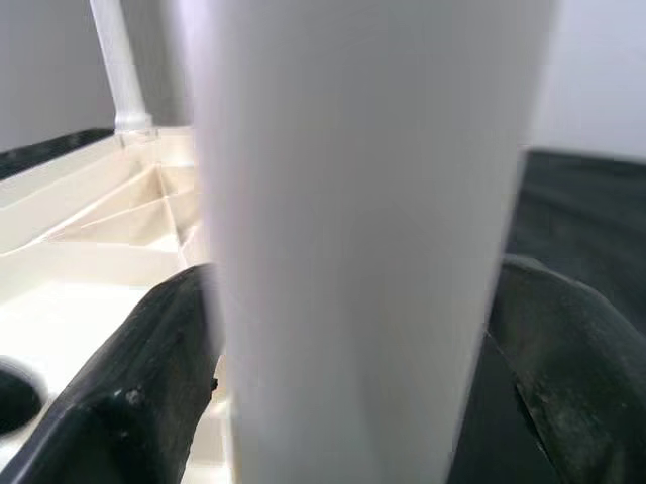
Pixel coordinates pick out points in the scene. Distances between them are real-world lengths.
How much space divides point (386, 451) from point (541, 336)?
32 mm

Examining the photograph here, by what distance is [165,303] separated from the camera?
0.067m

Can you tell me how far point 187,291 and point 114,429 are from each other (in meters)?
0.022

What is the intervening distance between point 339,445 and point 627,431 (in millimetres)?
39

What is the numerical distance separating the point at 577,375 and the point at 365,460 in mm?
35

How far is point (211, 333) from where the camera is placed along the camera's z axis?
71mm

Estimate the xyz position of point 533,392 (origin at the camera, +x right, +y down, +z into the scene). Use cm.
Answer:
(3.5, 2.6, 6.7)

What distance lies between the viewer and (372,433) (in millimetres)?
63

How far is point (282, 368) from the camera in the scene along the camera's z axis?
0.204 ft

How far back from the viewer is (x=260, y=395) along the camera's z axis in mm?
66

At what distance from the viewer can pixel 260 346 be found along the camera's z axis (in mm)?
64

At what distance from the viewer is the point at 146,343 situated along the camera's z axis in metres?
0.064

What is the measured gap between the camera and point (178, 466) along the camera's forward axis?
0.062m

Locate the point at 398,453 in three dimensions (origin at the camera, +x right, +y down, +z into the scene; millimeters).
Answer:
(12, 35, 66)

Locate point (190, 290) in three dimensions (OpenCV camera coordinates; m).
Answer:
(-0.022, 0.009, 0.068)

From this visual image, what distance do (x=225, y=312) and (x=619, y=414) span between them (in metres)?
0.059

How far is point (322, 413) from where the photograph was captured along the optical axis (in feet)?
0.202
